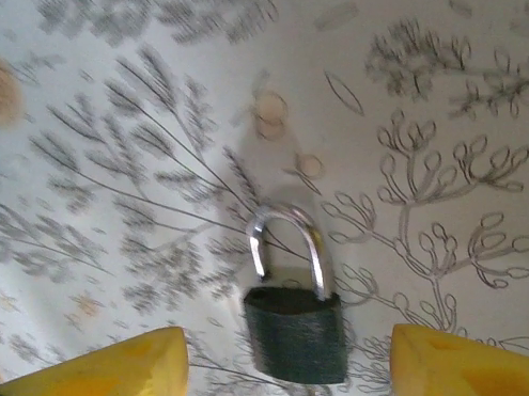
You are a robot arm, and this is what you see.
* **the flowered tablecloth located at (452, 92) depth from viewpoint (inches):** 3.8
* **point (77, 261) observed depth (inches):** 7.2
* **point (333, 337) observed depth (inches):** 5.0
